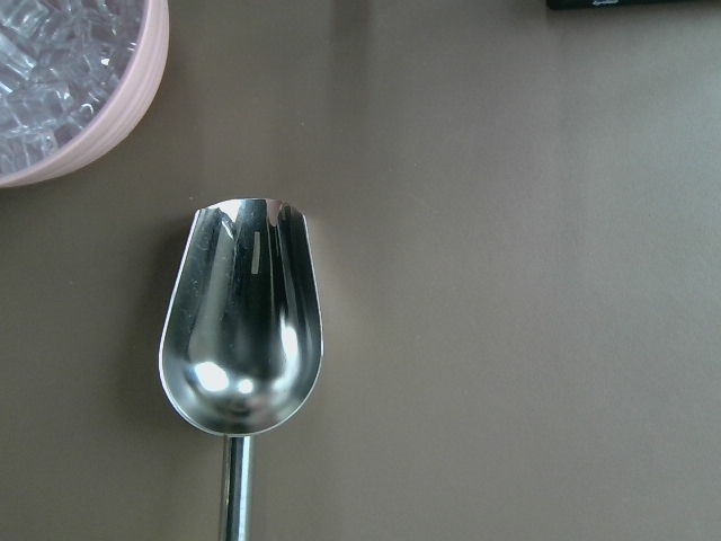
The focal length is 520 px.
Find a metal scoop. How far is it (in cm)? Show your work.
Position in the image: (241, 344)
Edges: (160, 348), (313, 386)
Apparent size = √((313 − 160)² + (386 − 348)²) = 158 px
Physical size ≈ 9.6 cm
Depth = focal length × physical size / apparent size = 520 × 9.6 / 158 = 31.6 cm
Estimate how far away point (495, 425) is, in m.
0.343
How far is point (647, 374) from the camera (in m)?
0.339
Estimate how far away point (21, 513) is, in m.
0.356
